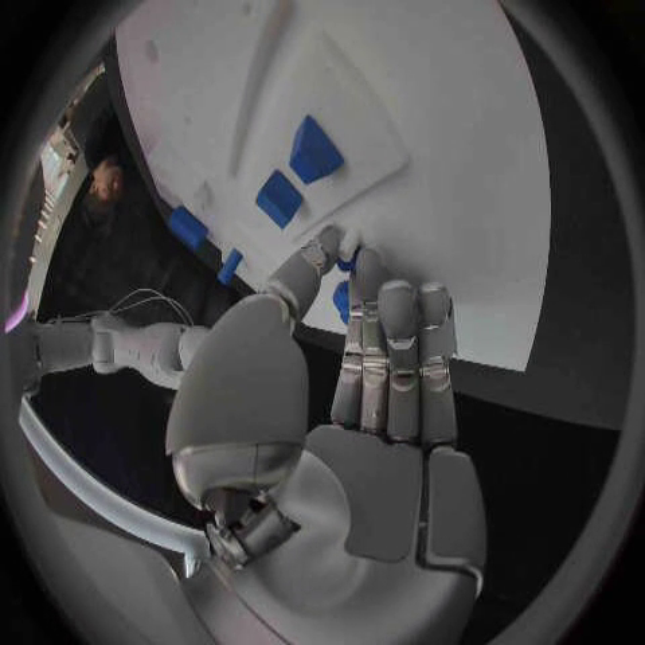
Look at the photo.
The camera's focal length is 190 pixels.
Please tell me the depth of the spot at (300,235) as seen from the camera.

13.5 cm from the camera.

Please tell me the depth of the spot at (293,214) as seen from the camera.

9.6 cm from the camera.

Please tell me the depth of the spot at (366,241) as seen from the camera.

11.2 cm from the camera.

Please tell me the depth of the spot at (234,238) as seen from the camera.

19.6 cm from the camera.

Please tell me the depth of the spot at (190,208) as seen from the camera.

20.3 cm from the camera.

